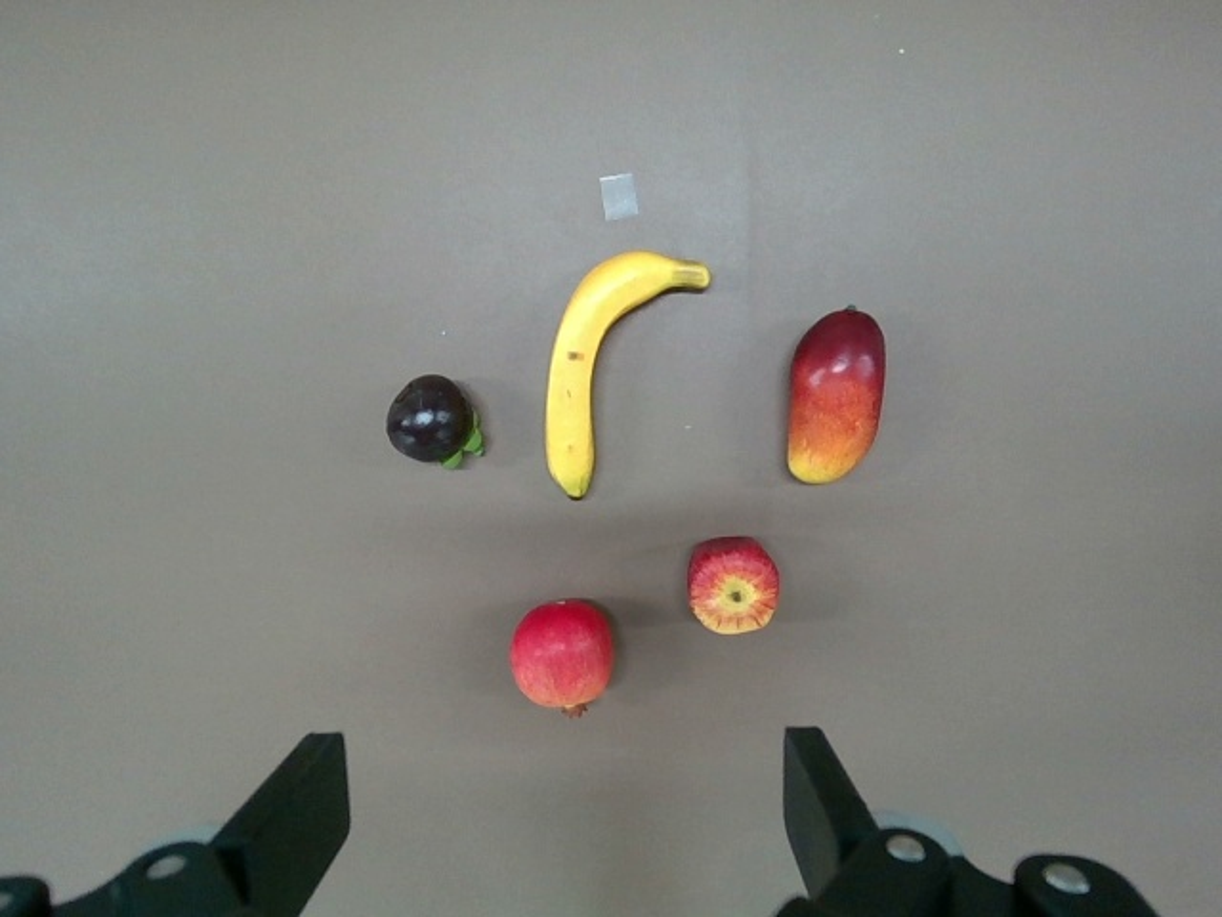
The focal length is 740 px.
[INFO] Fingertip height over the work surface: 0.402 metres
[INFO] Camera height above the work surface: 0.552 metres
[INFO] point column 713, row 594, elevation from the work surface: 0.060 metres
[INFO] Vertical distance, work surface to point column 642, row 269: 0.031 metres
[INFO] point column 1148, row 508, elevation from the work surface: 0.000 metres
